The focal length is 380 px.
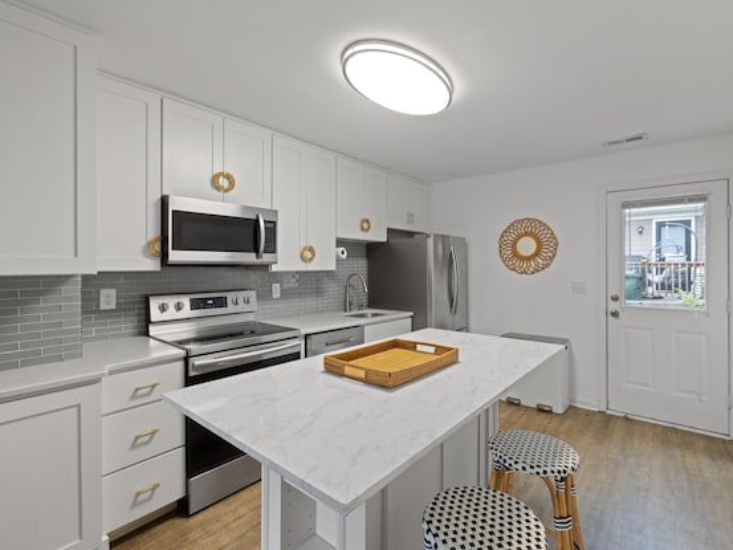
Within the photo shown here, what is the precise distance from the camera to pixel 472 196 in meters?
4.15

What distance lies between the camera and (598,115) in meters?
2.46

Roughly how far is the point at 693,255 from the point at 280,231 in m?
3.26

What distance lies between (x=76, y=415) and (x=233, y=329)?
1.08 metres

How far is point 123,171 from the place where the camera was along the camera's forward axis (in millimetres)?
2069

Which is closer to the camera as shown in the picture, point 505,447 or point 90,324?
point 505,447

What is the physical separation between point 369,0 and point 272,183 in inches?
60.9

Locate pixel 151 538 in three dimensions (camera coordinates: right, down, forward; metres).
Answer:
(-1.04, 1.28, 1.88)

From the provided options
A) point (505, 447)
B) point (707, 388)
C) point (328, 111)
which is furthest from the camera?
point (707, 388)

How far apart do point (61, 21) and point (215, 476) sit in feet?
7.42

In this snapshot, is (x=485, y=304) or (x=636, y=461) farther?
(x=485, y=304)

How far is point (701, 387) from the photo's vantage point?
292cm

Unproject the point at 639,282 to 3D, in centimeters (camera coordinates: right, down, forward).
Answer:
(235, 7, 317)

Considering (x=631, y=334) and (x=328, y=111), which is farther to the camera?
(x=631, y=334)

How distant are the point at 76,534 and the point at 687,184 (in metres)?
4.38

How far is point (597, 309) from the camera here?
337cm

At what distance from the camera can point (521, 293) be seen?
381cm

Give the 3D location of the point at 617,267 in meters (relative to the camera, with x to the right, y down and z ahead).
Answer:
(2.21, -0.07, 3.27)

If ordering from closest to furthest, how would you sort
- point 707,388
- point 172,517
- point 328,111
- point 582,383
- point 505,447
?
point 505,447
point 172,517
point 328,111
point 707,388
point 582,383

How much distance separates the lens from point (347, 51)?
5.69 ft

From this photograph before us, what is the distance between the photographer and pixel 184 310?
8.19 ft

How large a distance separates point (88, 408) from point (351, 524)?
1.29 metres

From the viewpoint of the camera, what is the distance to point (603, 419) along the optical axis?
3186mm
